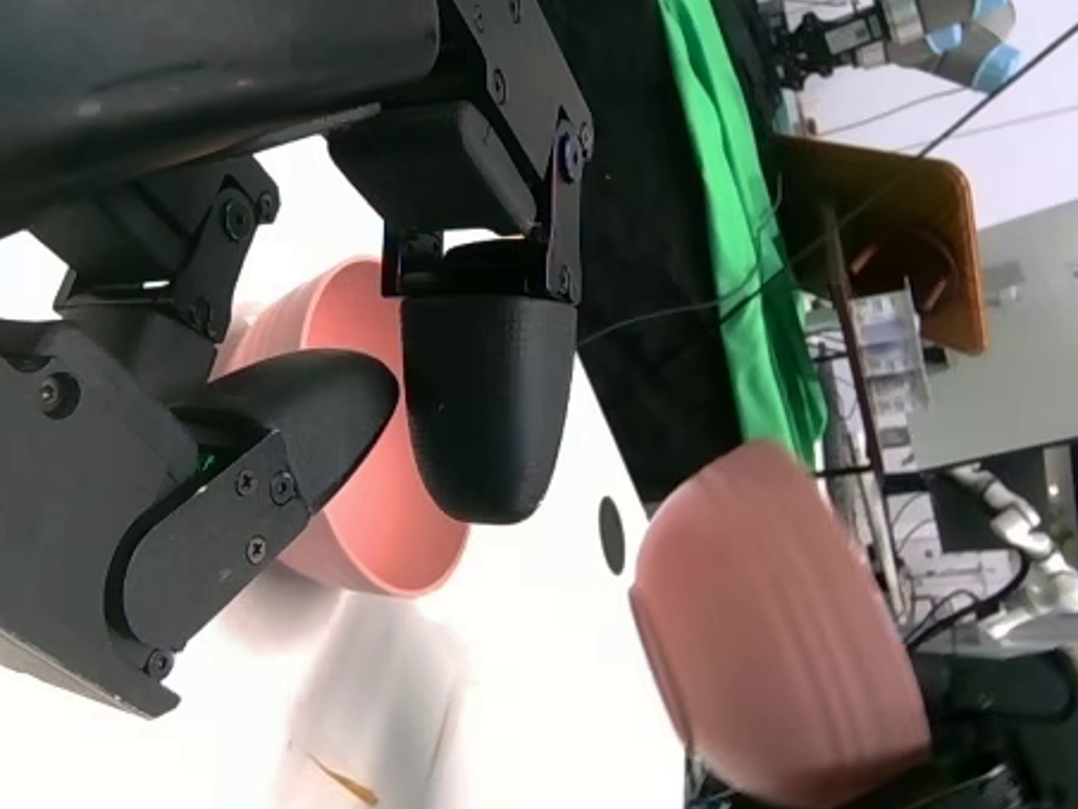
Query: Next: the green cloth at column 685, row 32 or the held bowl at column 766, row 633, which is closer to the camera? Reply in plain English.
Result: That would be the held bowl.
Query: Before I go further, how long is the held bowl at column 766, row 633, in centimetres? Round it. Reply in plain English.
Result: It's about 10 cm long.
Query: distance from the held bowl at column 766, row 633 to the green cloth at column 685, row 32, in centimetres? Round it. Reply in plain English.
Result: They're about 82 cm apart.
